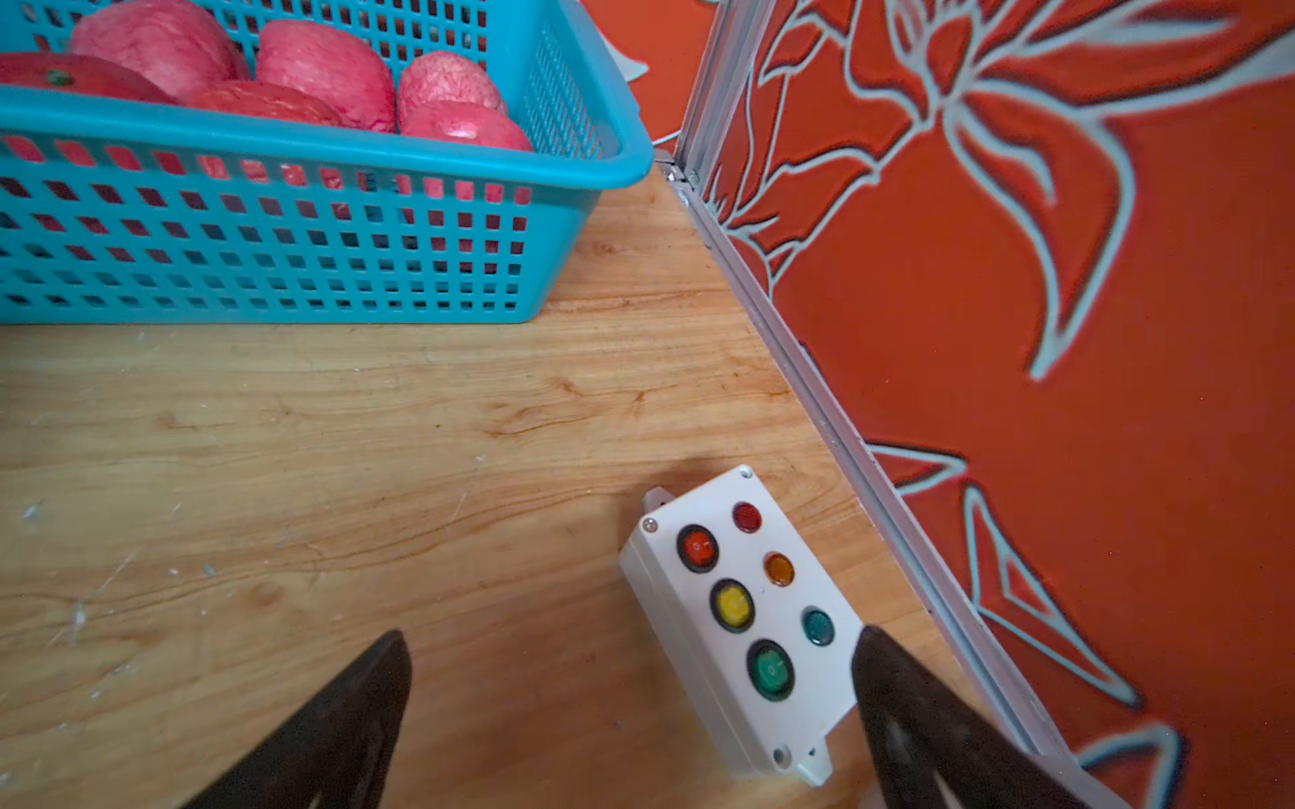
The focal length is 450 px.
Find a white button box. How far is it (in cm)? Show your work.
Pixel: (743, 616)
Endpoints: (674, 669), (835, 585)
Apparent size = sqrt((835 - 674)^2 + (669 - 585)^2) = 182 px
Physical size ≈ 6.6 cm
Depth = focal length * physical size / apparent size = 450 * 6.6 / 182 = 16.3 cm
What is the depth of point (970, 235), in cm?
25.3
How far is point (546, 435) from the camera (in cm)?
22.1
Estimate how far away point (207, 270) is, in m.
0.18
